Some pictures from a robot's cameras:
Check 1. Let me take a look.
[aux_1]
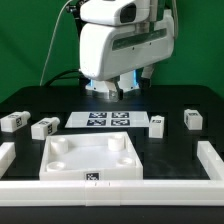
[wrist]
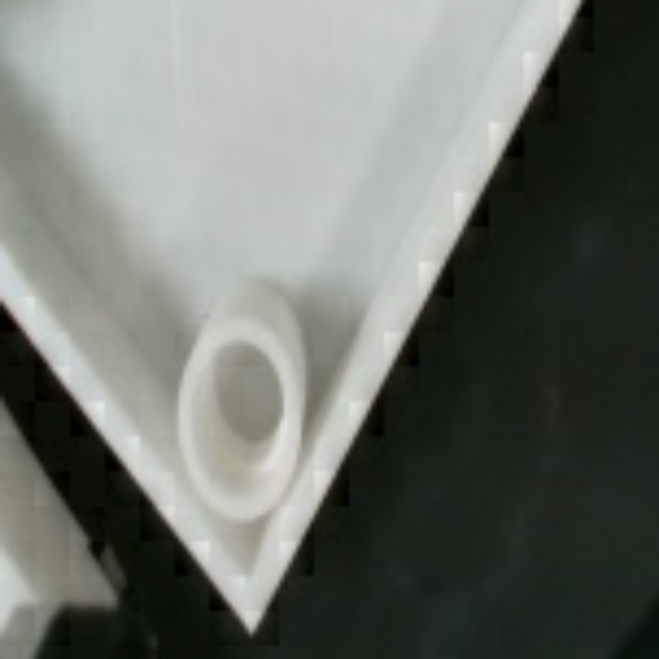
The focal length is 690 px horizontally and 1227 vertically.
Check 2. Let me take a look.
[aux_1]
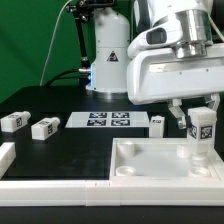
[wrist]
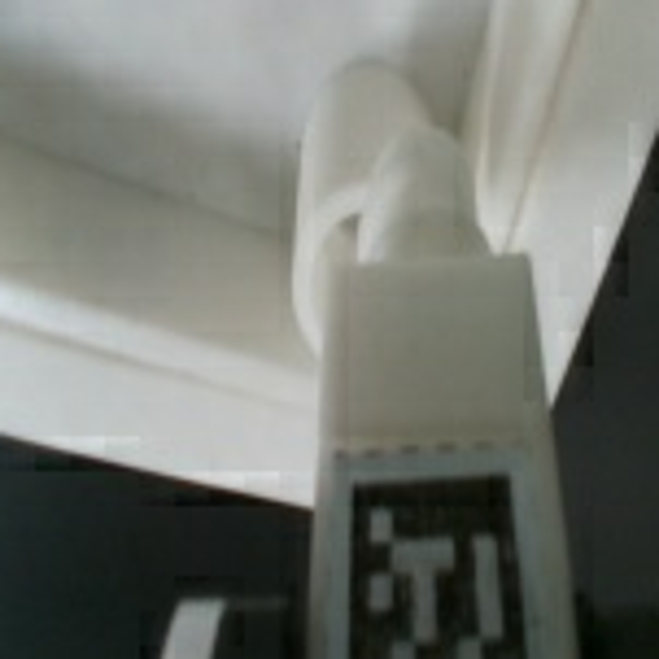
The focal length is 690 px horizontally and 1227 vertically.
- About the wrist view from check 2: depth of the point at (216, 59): 15.1 cm
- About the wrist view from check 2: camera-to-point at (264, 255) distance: 16.2 cm
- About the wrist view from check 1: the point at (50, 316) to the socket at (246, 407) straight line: 5.6 cm
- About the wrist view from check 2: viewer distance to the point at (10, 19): 15.0 cm
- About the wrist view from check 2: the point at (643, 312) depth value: 18.2 cm
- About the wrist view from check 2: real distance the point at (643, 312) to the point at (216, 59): 11.9 cm
